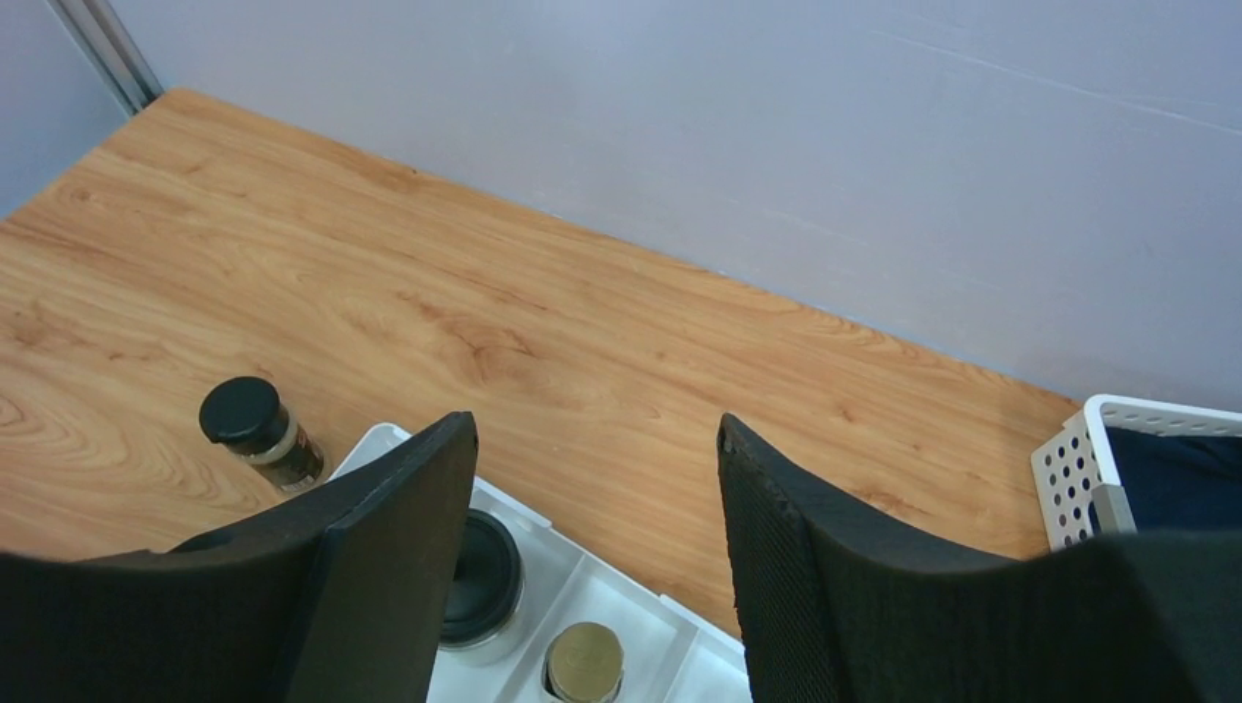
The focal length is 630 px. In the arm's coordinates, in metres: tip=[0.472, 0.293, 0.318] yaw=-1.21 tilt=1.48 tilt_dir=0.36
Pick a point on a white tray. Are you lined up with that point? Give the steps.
White tray: at (683, 658)
Spot straight below the gripper: (574, 649)
Gap right in the image ≈ 0.067 m
Gap up in the image ≈ -0.005 m
Image right, in the arm's axes = (cos(yaw), sin(yaw)) = (cos(-1.21), sin(-1.21)) = (0.353, -0.936)
Image up, in the arm's axes = (-sin(yaw), cos(yaw)) = (0.936, 0.353)
Move = gap right × image right + gap up × image up = 0.067 × (0.353, -0.936) + (-0.005) × (0.936, 0.353) = (0.019, -0.064) m
Goal = tip + move = (0.472, 0.293) + (0.019, -0.064) = (0.491, 0.229) m
Distance to move = √(0.019² + (-0.064)²) = 0.067 m
Lined up (within 0.02 m)? 0.067 ≥ 0.02, so no
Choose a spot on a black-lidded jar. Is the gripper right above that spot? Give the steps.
Black-lidded jar: at (248, 423)
Spot straight below the gripper: (574, 649)
Gap right in the image ≈ -0.182 m
Gap up in the image ≈ 0.090 m
Image right, in the arm's axes = (cos(yaw), sin(yaw)) = (cos(-1.21), sin(-1.21)) = (0.353, -0.936)
Image up, in the arm's axes = (-sin(yaw), cos(yaw)) = (0.936, 0.353)
Move = gap right × image right + gap up × image up = -0.182 × (0.353, -0.936) + 0.090 × (0.936, 0.353) = (0.020, 0.202) m
Goal = tip + move = (0.472, 0.293) + (0.020, 0.202) = (0.492, 0.495) m
Distance to move = √(0.020² + 0.202²) = 0.203 m
Lined up (within 0.02 m)? 0.203 ≥ 0.02, so no
